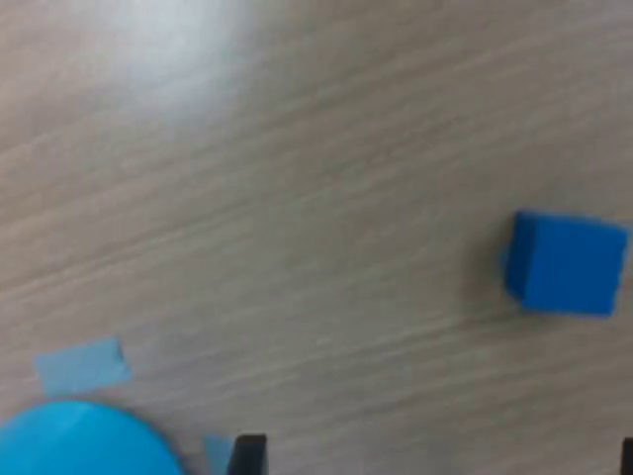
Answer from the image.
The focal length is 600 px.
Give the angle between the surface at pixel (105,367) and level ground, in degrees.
0
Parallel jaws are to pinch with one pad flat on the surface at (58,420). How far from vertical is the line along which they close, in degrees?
85
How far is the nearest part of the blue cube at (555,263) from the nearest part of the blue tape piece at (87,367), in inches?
5.2
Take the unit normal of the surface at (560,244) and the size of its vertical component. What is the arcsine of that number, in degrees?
83
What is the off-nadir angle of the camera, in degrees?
12
